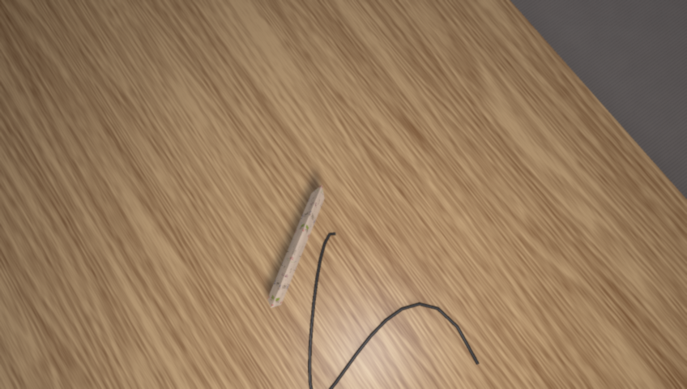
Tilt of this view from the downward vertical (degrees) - 12°
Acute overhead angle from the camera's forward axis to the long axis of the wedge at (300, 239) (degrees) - 20°
